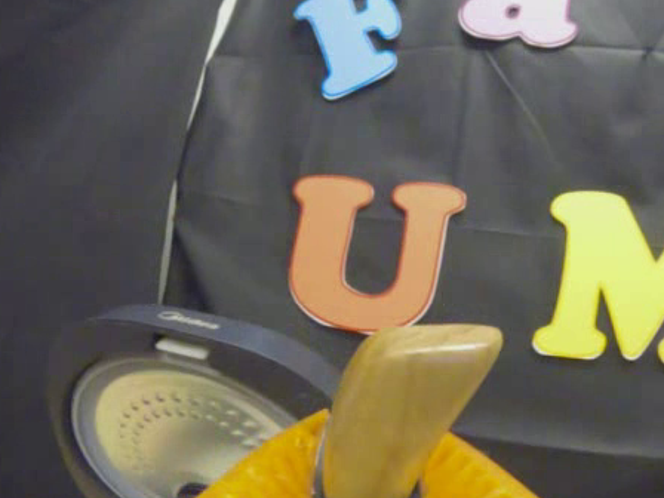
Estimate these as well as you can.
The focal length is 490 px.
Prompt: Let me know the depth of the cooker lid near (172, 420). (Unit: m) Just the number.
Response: 0.305

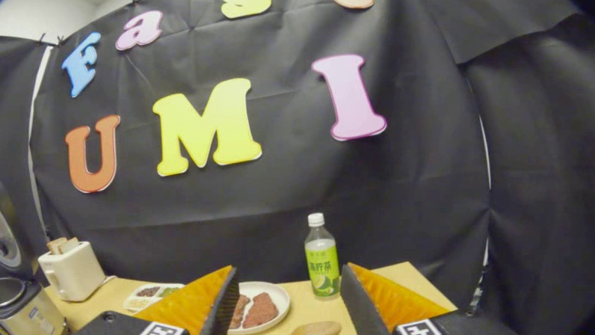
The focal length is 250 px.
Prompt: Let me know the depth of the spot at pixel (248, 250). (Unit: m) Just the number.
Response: 0.690

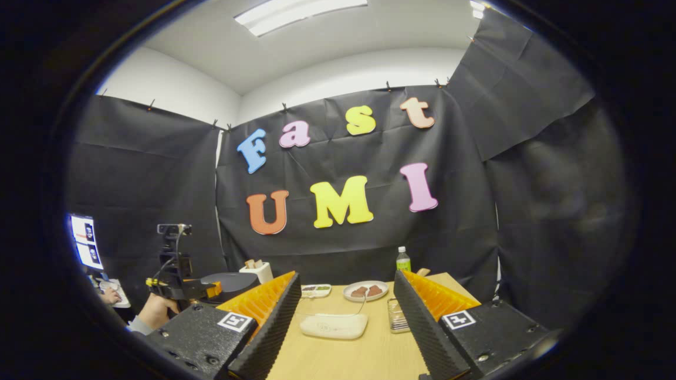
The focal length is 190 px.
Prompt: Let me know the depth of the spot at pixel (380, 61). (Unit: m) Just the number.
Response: 1.489

